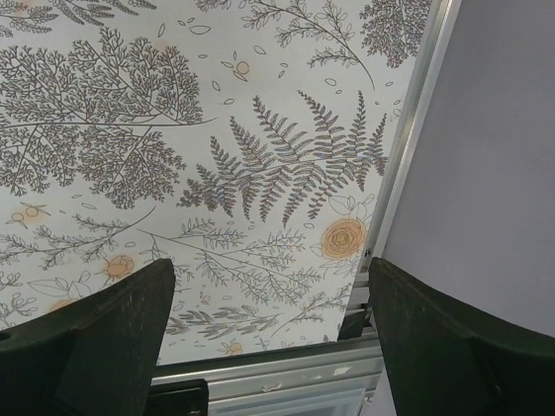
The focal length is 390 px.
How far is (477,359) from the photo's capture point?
6.9 centimetres

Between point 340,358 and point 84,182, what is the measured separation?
30.5 centimetres

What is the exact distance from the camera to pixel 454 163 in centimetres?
29.7

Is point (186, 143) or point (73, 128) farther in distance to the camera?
point (186, 143)

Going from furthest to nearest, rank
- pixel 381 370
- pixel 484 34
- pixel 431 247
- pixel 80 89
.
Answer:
pixel 381 370, pixel 431 247, pixel 484 34, pixel 80 89

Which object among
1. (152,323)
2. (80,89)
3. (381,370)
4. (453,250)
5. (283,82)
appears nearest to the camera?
(152,323)

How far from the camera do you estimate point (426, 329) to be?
0.092m

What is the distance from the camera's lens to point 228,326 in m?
0.334

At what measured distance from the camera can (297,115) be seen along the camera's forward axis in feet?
0.850

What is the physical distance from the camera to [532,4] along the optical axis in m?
0.235

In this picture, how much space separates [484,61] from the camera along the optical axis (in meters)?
0.269

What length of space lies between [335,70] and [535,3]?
123 millimetres

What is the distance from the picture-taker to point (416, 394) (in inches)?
3.86

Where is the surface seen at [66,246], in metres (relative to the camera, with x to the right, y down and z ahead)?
(-0.141, 0.026, 0.256)

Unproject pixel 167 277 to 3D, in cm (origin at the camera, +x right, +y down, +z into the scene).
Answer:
(-3.9, 2.5, 13.8)

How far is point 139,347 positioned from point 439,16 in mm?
268

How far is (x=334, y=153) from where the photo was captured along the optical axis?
0.922ft

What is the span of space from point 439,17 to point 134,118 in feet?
0.685

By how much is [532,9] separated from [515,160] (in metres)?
0.090

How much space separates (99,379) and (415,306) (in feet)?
0.254

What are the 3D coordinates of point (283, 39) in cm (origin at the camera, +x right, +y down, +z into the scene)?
(0.4, -10.1, 23.3)

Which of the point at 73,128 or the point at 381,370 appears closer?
the point at 73,128

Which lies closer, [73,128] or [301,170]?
[73,128]
